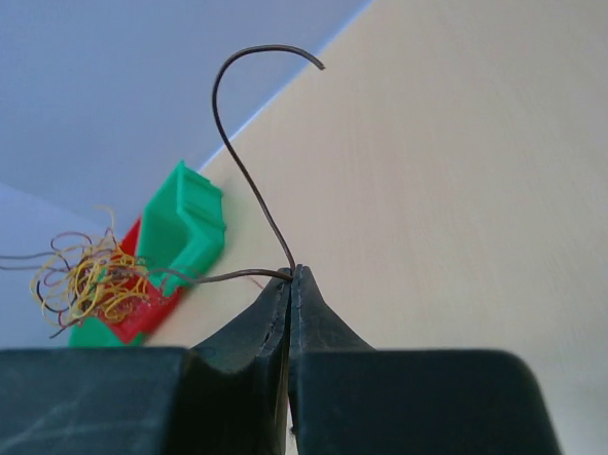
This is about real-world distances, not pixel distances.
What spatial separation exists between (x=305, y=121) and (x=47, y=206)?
26.51 inches

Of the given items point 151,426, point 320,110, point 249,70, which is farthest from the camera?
point 249,70

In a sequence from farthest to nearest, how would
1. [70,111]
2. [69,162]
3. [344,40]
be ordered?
[69,162] → [70,111] → [344,40]

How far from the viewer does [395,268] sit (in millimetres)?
321

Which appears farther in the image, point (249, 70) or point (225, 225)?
point (249, 70)

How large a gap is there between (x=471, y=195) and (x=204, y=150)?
1.975 ft

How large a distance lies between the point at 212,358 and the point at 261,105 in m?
0.68

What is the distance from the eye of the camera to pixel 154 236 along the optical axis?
0.65 meters

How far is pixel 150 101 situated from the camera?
0.70m

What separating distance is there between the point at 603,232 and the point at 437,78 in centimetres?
22.2

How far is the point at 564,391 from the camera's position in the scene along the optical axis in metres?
0.20

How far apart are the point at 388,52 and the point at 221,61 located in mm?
296

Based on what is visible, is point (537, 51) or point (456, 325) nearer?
point (456, 325)

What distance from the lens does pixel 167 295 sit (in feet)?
1.90

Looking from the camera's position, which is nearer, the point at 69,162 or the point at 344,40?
the point at 344,40

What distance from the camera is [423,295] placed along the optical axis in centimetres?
28.9

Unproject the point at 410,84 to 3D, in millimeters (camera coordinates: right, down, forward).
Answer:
(109, -146, 411)

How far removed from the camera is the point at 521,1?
34.4cm

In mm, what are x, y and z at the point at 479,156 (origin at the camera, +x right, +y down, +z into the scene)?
(134, -54, 305)

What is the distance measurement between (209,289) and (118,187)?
17.44 inches

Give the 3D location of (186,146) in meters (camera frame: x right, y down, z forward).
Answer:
(-0.226, -0.157, 0.783)

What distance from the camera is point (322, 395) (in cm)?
3.2

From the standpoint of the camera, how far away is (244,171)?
0.63m
